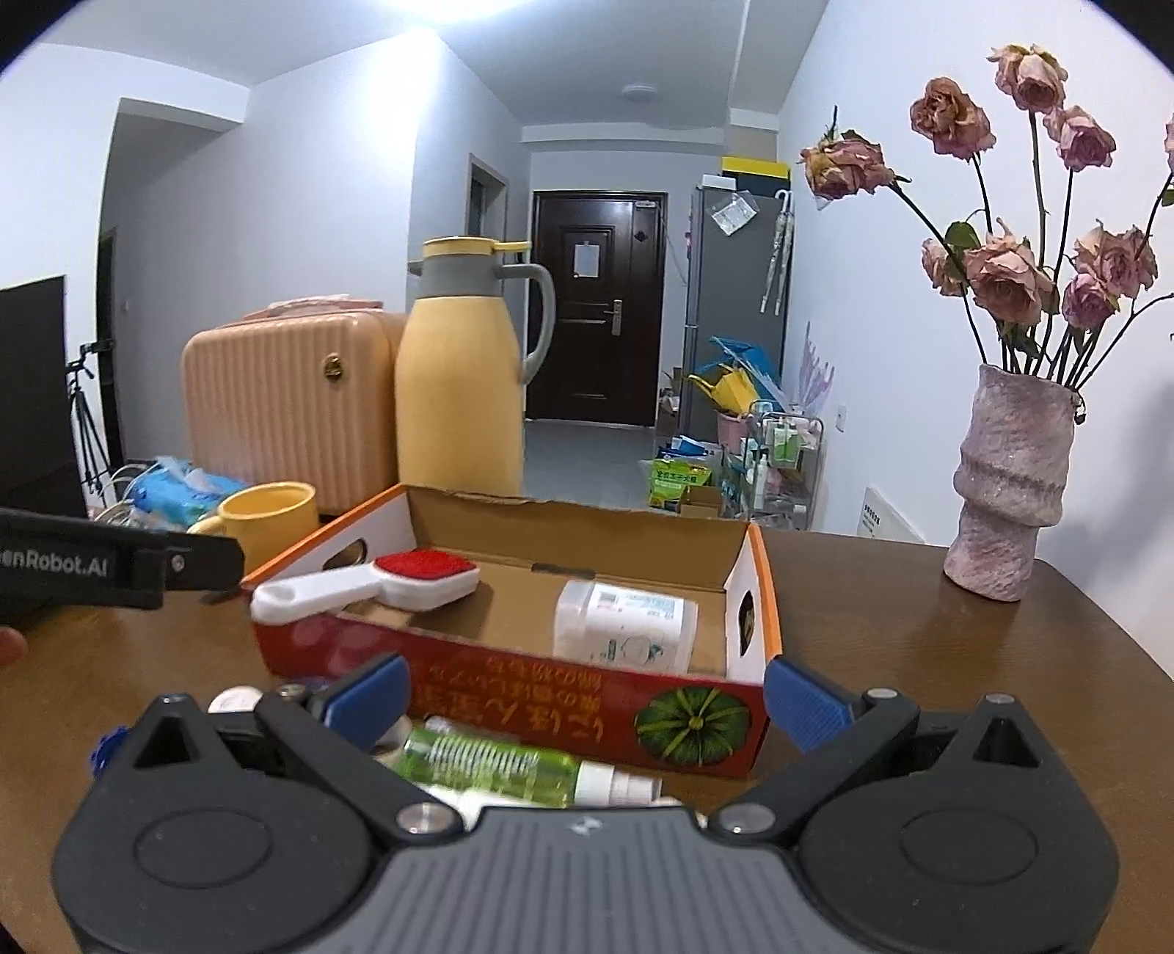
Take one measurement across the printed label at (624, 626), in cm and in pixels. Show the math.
Physical span ~ 5.5 cm
Edge pixels: (585, 620), (680, 636)
Span in pixels = sqrt((680 - 585)**2 + (636 - 620)**2) = 96 px
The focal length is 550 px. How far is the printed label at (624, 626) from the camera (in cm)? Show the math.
Distance = focal length * physical span / span in pixels = 550 * 5.5 / 96 = 31.5 cm
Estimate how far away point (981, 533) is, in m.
0.471
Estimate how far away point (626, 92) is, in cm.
295.1
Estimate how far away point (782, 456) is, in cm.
190.1
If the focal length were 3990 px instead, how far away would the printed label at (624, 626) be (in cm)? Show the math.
Distance = focal length * physical span / span in pixels = 3990 * 5.5 / 96 = 228.6 cm
